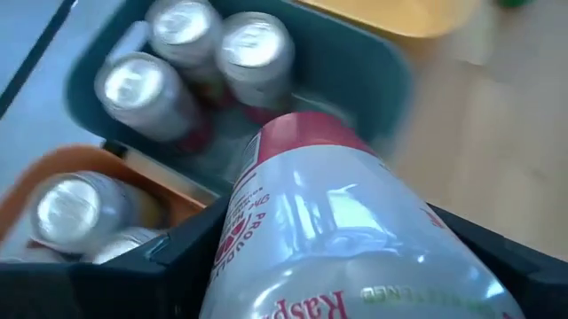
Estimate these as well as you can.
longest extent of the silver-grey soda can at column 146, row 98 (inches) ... 5
